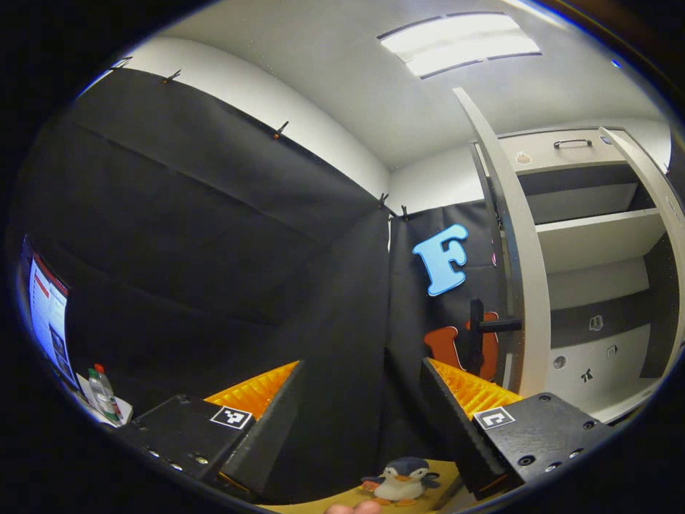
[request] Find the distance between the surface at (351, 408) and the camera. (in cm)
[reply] 64.7 centimeters
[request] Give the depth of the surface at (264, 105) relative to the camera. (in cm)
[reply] 113.8 centimeters
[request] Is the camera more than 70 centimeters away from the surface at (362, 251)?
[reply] Yes
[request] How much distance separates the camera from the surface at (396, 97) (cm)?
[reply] 135.3 centimeters
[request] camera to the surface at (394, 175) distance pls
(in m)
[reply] 2.061 meters
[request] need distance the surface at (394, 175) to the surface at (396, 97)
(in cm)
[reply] 88.3 centimeters
